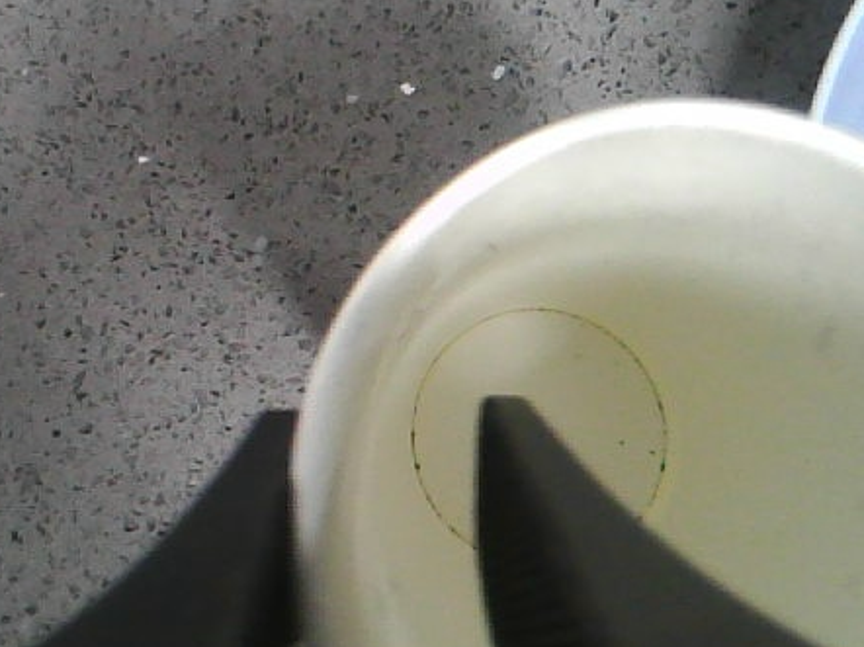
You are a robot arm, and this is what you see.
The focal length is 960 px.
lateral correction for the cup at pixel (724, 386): Right 57 millimetres
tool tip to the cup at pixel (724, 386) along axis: 39 millimetres
